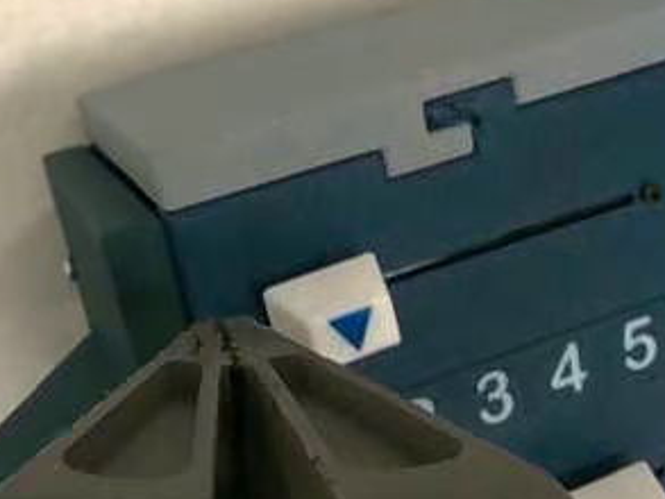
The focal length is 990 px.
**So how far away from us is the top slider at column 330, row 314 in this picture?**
15.1 centimeters

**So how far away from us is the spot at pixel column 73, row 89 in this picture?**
22.4 centimeters

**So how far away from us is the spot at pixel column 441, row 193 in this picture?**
16.8 centimeters

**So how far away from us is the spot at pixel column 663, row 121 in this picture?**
18.2 centimeters

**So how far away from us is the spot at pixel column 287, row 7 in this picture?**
23.9 centimeters

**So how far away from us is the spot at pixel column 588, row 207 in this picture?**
18.0 centimeters

